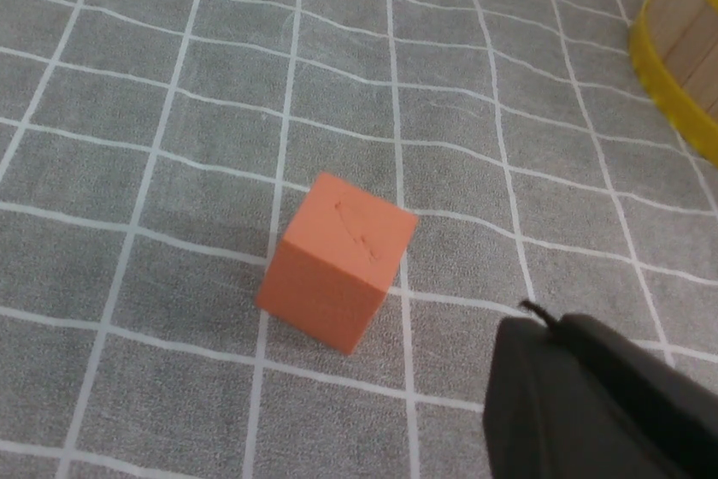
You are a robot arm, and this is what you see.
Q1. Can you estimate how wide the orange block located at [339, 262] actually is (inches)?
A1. 1.3

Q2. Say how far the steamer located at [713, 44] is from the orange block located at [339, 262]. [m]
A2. 0.247

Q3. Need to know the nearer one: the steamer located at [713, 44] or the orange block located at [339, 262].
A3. orange block

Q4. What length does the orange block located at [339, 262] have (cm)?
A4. 4.8

